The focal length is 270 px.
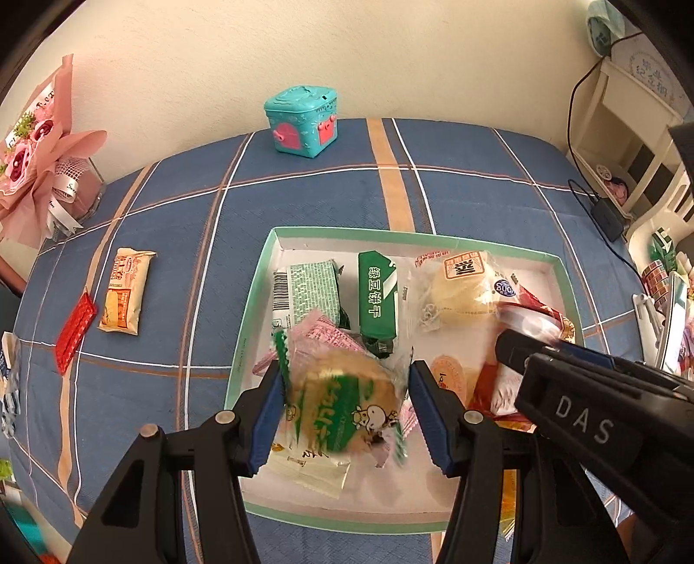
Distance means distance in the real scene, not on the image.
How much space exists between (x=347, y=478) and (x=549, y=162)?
558mm

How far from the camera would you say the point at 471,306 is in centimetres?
17.2

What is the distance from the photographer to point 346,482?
0.160 metres

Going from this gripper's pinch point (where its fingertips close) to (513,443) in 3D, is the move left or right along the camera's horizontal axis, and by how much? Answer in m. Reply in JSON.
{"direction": "right", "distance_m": 0.052}

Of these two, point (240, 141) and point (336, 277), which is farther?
point (240, 141)

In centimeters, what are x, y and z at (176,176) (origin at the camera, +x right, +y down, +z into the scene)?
(-27.0, -19.4, 32.9)

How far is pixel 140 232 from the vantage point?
0.278m

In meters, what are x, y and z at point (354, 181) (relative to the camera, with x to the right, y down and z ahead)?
(0.009, -0.134, 0.287)

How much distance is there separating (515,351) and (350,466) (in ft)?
0.448

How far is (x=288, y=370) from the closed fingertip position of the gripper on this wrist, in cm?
3.6

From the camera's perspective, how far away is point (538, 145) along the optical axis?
0.361m

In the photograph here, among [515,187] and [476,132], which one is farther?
[476,132]

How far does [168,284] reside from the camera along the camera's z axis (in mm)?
240

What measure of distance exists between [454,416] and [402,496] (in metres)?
0.133

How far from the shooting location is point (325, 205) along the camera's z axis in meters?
0.272

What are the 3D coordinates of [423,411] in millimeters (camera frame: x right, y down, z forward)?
(28, 42, 88)

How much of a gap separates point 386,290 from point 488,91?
46.9 cm

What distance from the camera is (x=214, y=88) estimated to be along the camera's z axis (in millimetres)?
312

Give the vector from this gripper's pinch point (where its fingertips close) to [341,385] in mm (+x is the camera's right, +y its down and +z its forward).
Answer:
(-1, -1, -30)

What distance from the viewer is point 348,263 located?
0.786ft

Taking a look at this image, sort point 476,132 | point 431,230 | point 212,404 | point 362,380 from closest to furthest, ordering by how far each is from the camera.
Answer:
point 362,380 → point 212,404 → point 431,230 → point 476,132

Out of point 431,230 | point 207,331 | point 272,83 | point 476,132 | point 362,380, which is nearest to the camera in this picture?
point 362,380

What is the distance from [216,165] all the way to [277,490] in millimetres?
408

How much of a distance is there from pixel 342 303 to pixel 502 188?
266mm

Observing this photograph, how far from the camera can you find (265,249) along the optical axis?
21.9 cm

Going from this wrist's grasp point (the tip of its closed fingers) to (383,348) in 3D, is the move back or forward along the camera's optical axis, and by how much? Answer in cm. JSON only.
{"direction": "forward", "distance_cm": 4.4}

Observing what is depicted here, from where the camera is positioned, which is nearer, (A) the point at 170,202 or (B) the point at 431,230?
(B) the point at 431,230
